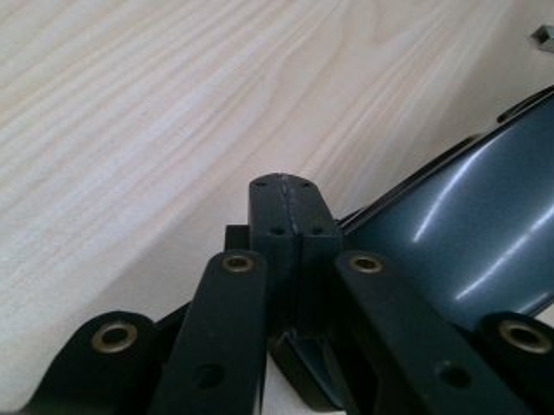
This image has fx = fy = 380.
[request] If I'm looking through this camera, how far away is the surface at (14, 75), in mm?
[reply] Approximately 137 mm.
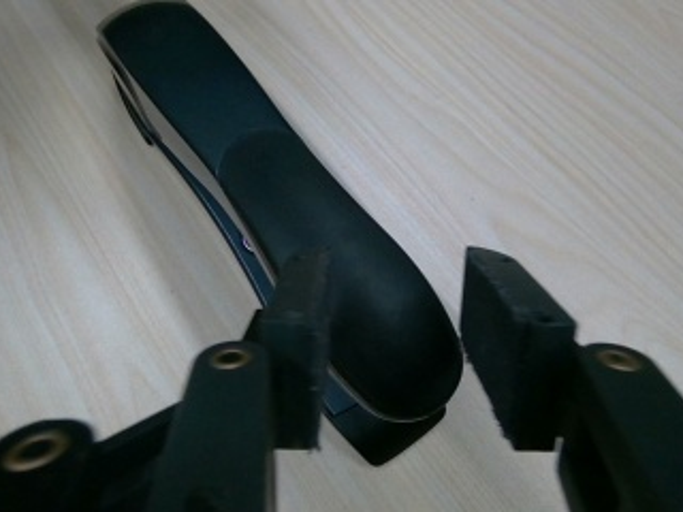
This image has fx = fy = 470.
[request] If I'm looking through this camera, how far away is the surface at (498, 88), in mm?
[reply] Approximately 260 mm.
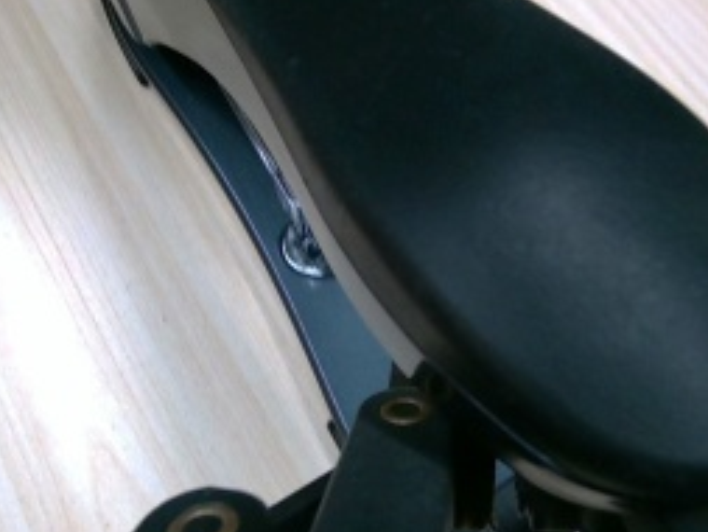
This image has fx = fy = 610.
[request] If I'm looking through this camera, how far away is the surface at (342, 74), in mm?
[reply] Approximately 82 mm.
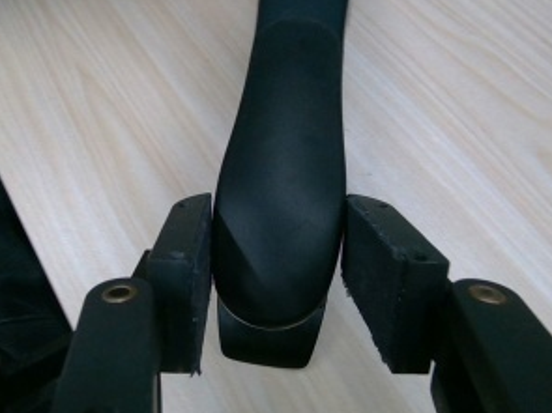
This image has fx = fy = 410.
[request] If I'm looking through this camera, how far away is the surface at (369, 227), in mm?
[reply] Approximately 89 mm.
